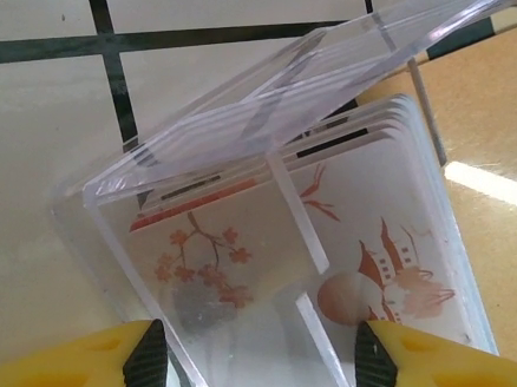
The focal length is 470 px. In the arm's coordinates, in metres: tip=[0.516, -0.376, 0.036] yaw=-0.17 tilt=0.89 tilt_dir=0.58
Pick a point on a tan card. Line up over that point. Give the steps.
Tan card: pixel (503, 188)
Going straight down, the gripper lands at: (259, 342)
Error right in the image ≈ 0.034 m
Error up in the image ≈ 0.031 m
Image right, in the arm's axes = (cos(yaw), sin(yaw)) = (cos(-0.17), sin(-0.17)) = (0.986, -0.169)
Image up, in the arm's axes = (-sin(yaw), cos(yaw)) = (0.169, 0.986)
Move = error right × image right + error up × image up = 0.034 × (0.986, -0.169) + 0.031 × (0.169, 0.986) = (0.039, 0.025) m
New position = tip + move = (0.516, -0.376) + (0.039, 0.025) = (0.555, -0.351) m
Length of the move = √(0.039² + 0.025²) = 0.046 m
Lined up before moving (within 0.02 m)? 0.046 ≥ 0.02, so no
